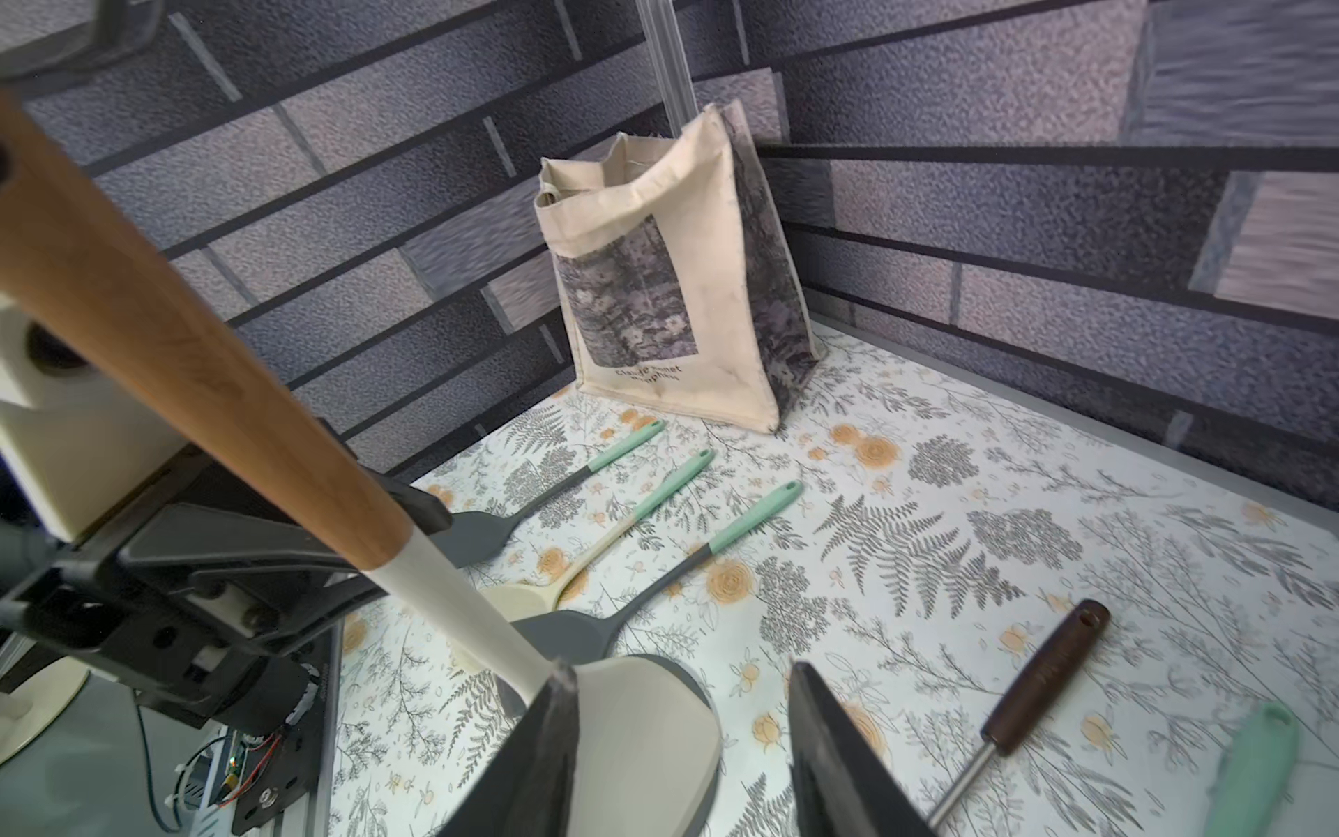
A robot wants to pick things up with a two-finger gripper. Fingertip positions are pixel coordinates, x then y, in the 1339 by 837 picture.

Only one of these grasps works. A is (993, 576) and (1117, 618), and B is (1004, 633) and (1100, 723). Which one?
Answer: B

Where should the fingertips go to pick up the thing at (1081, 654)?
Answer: [[1011, 651], [1084, 707]]

